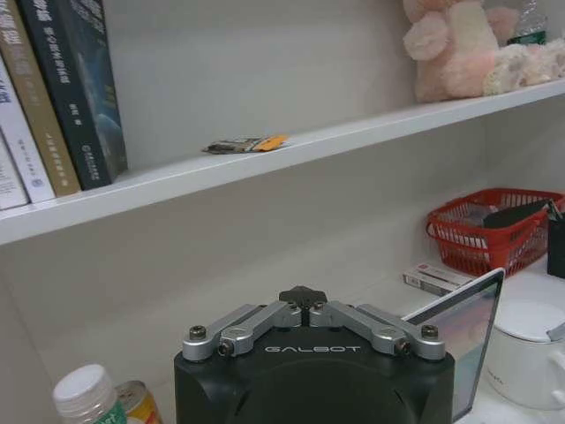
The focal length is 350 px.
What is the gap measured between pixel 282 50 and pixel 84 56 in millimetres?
312

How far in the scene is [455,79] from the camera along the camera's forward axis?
20.88 inches

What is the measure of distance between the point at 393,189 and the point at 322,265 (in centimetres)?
21.7

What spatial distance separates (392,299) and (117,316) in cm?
48.3

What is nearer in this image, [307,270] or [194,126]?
[194,126]

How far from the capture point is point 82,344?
0.500m

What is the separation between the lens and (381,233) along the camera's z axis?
2.370 feet

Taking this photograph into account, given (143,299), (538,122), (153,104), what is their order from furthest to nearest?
(538,122) > (143,299) > (153,104)

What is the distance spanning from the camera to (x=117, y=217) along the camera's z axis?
491mm

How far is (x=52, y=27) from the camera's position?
0.901 ft

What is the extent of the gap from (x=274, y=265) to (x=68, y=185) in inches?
14.95

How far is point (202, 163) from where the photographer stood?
0.343 meters

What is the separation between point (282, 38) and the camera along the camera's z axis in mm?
553

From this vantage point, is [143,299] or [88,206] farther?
[143,299]

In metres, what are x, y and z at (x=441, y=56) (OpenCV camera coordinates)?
(0.256, -0.258, 0.554)

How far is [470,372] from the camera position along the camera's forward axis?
1.171 feet

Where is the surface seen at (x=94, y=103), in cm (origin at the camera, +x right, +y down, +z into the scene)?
(-17.9, -10.8, 32.9)
